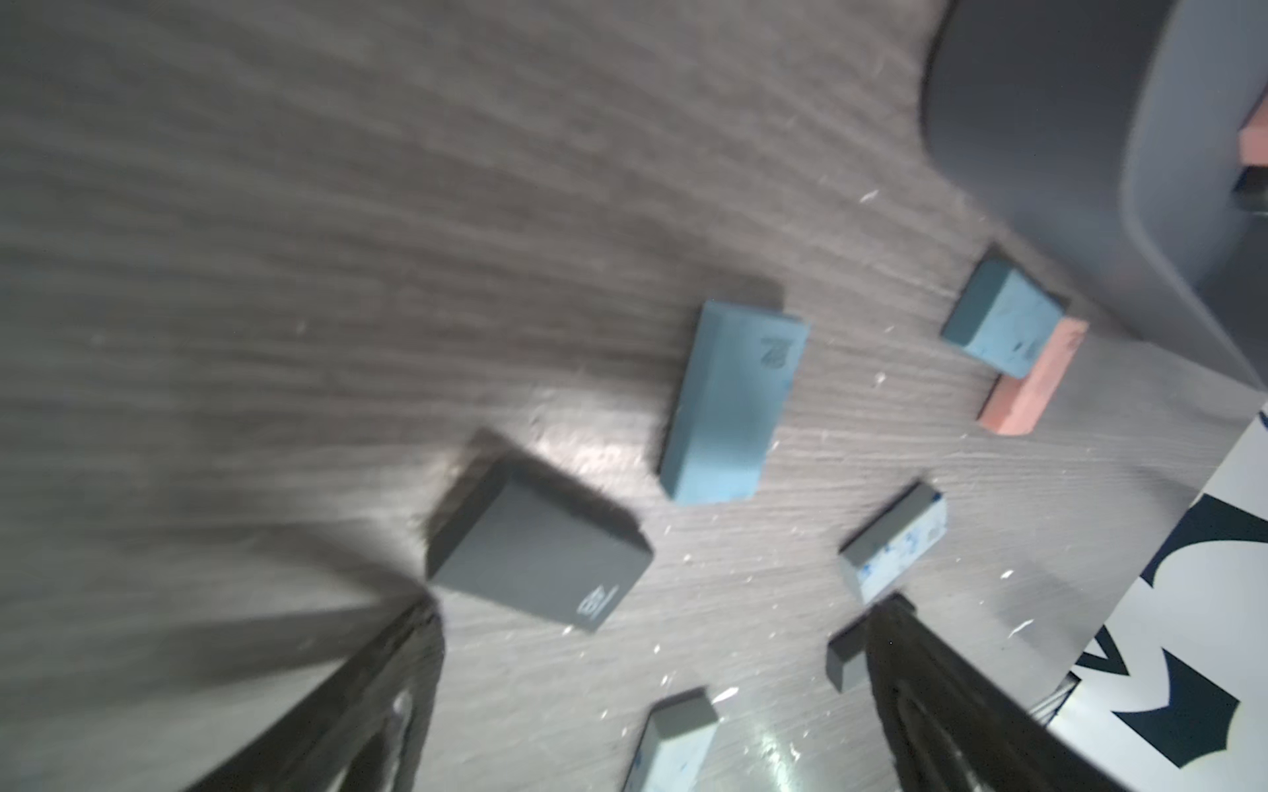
So that the arms' paths don't cross, which object should the left-hand arm in the image handle, the pink eraser @ (1019,400) or the dark eraser @ (543,548)?
1: the pink eraser 2: the dark eraser
2: the dark eraser
Suppose the dark eraser @ (543,548) leans over sideways onto the pink eraser @ (1019,400). Which side of the dark eraser @ (543,548) should be propped, left or right, camera's view?
1: right 2: left
1: right
Turn the image a quarter turn counterclockwise. Which of the dark eraser @ (543,548) or the pink eraser @ (1019,400) would then be further left?
1: the dark eraser 2: the pink eraser
2: the pink eraser
With fake shallow focus locked on the nearest part of the scene, which of the pink eraser @ (1019,400) or the dark eraser @ (543,548) would look crisper?
1: the dark eraser 2: the pink eraser
1: the dark eraser
